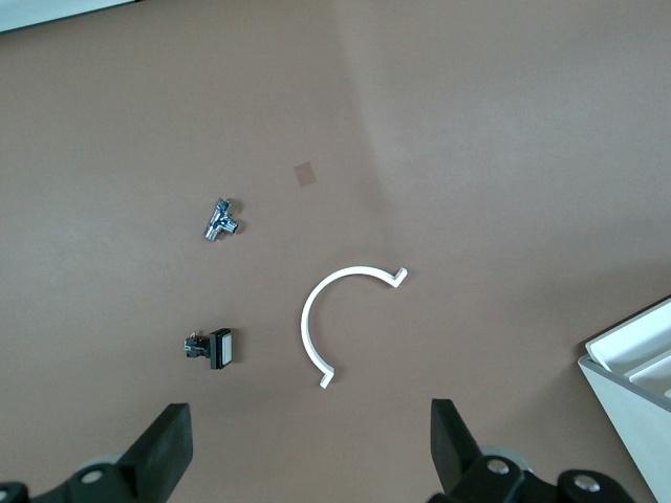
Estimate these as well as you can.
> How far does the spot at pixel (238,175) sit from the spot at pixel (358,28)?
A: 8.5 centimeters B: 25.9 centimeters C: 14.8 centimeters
B
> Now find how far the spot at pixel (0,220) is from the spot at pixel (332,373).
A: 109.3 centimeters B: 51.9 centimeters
B
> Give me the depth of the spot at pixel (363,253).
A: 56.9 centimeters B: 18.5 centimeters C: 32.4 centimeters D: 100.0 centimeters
A
